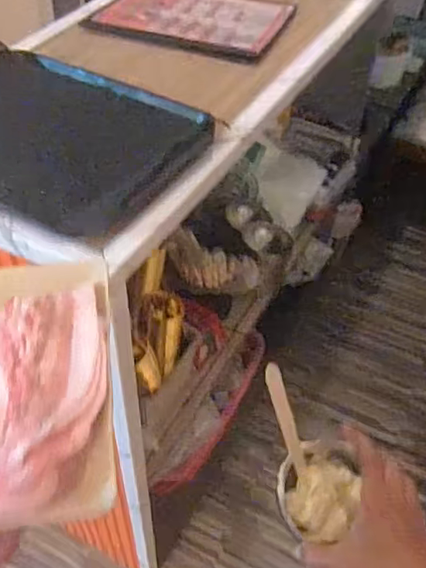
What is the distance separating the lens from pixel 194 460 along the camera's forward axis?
1.25 metres

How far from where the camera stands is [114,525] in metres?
1.30

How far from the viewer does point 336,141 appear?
1.40m

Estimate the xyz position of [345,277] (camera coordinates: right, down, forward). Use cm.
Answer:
(45.3, -1.6, 194.7)

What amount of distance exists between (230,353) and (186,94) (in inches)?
21.55

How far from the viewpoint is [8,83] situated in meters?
0.79

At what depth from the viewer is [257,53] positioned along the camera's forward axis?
907 mm

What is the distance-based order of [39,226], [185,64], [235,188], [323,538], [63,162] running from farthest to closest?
[235,188] > [185,64] > [63,162] > [39,226] > [323,538]

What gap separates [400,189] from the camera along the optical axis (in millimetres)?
1880

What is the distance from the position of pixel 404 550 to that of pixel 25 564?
1.04 m

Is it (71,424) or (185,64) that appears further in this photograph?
(185,64)

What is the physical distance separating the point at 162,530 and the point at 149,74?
3.430 ft

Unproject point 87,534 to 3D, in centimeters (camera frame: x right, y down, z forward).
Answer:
(-30.9, 61.4, 128.4)

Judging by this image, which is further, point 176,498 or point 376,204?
point 376,204

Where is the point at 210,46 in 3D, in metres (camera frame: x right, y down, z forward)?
(-0.007, -0.381, 0.936)

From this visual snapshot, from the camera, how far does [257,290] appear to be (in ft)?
3.90

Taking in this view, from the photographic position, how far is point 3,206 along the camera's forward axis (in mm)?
625

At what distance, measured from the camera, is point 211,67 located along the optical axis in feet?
2.96

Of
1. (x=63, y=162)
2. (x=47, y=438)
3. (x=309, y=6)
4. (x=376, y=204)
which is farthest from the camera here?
(x=376, y=204)

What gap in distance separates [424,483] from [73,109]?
136.6 centimetres

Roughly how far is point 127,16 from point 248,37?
8.83 inches

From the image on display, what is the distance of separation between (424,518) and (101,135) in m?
1.36

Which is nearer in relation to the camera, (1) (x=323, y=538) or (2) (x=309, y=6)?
(1) (x=323, y=538)
